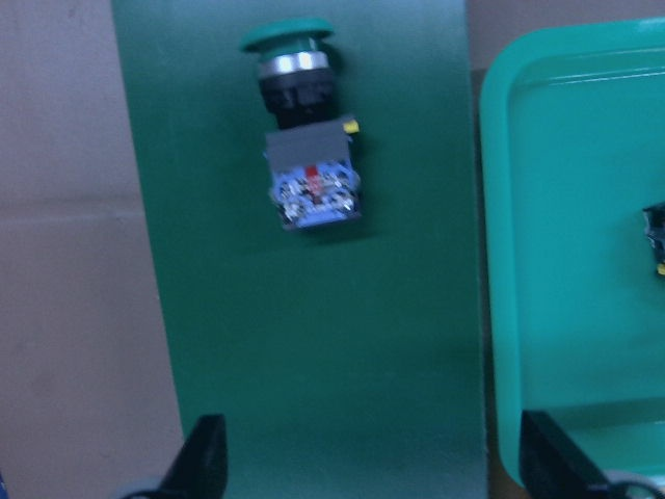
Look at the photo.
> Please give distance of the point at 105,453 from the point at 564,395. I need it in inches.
12 in
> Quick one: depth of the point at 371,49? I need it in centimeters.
20 cm
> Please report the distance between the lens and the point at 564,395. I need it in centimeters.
30 cm
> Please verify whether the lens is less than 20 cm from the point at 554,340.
no
